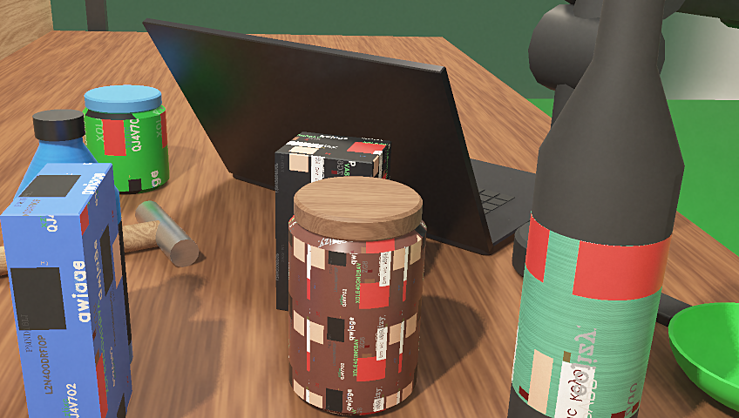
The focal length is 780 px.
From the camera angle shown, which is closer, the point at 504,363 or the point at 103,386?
the point at 103,386

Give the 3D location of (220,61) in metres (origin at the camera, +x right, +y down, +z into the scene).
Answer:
(-0.145, -0.143, 0.754)

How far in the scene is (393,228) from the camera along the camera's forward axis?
0.46 metres

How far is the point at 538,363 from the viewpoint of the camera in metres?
0.44

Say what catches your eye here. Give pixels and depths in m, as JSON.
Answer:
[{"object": "laptop", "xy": [347, 99], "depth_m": 0.683}, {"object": "jar", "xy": [355, 293], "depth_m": 0.466}]

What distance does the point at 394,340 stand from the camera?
19.15 inches

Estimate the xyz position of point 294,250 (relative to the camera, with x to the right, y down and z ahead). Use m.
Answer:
(-0.046, 0.025, 0.479)

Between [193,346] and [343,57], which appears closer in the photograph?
[193,346]

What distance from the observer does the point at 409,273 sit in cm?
47.7

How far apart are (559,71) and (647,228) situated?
0.896 ft

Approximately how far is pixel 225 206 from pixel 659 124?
21.56 inches

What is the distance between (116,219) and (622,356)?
0.994ft

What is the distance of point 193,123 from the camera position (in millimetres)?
1163

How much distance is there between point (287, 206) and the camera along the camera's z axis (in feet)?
1.96

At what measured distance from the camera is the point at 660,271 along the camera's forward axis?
1.362 ft

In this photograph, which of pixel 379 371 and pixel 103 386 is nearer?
pixel 103 386

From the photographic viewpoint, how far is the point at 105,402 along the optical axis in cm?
43.5

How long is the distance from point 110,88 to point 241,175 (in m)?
0.18
